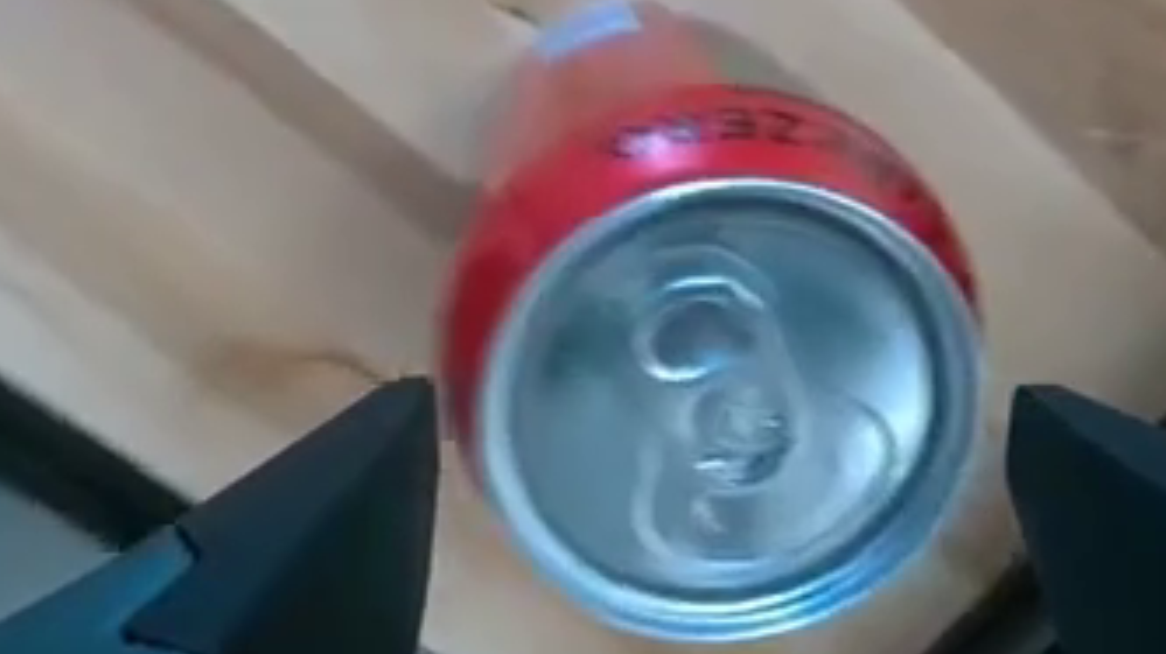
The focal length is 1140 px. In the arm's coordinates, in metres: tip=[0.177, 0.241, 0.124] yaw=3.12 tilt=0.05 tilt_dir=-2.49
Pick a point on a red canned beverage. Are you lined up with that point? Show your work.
Red canned beverage: pixel (712, 407)
Spot straight below the gripper: (737, 373)
Gap right in the picture ≈ -0.002 m
Gap up in the picture ≈ -0.003 m
Picture right, in the arm's axes = (cos(yaw), sin(yaw)) = (cos(3.12), sin(3.12)) = (-1.000, 0.022)
Picture up, in the arm's axes = (-sin(yaw), cos(yaw)) = (-0.022, -1.000)
Move = gap right * picture right + gap up * picture up = -0.002 * (-1.000, 0.022) + (-0.003) * (-0.022, -1.000) = (0.002, 0.003) m
Target = tip + move = (0.177, 0.241) + (0.002, 0.003) = (0.179, 0.244) m
Distance to move = sqrt(0.002^2 + 0.003^2) = 0.004 m
Lined up (within 0.02 m)? 0.004 < 0.02, so yes
